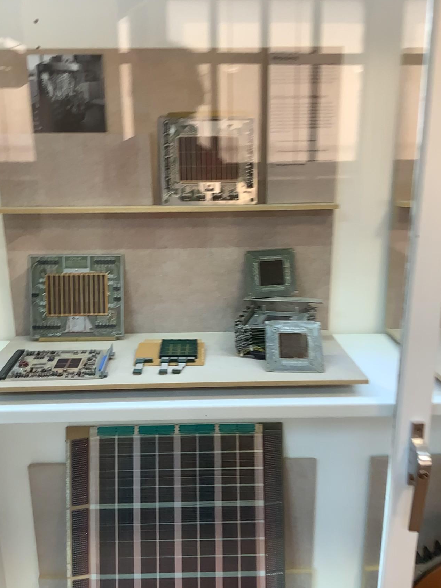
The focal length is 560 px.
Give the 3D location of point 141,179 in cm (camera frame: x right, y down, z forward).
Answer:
(-17, -25, 119)

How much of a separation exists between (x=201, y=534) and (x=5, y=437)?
1.75 feet

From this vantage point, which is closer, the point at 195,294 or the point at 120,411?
the point at 120,411

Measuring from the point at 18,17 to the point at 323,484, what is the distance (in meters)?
1.28

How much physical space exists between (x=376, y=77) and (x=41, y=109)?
2.28 ft

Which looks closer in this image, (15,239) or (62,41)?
(62,41)

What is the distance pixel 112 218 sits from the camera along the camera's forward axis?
1.20 meters

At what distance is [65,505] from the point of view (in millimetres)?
1373

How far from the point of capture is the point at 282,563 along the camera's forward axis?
56.6 inches

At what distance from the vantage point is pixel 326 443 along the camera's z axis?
1.39m

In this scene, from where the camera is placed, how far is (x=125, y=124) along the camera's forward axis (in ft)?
3.78

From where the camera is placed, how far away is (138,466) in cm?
135

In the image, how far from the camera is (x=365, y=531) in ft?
4.87

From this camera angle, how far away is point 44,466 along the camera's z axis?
1387 mm

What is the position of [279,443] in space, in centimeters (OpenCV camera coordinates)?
(14, 37, 137)

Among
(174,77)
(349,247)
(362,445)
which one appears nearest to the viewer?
(174,77)

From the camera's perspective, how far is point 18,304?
1.23 m

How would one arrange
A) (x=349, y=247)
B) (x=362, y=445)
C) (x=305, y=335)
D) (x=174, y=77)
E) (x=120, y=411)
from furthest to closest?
(x=362, y=445) > (x=349, y=247) > (x=174, y=77) > (x=305, y=335) > (x=120, y=411)

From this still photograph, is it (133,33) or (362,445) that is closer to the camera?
(133,33)

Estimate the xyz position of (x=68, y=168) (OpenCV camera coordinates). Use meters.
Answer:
(-0.32, -0.26, 1.16)

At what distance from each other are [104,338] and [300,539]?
744mm

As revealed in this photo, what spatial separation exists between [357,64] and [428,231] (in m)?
0.48

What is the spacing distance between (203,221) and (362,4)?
54 centimetres
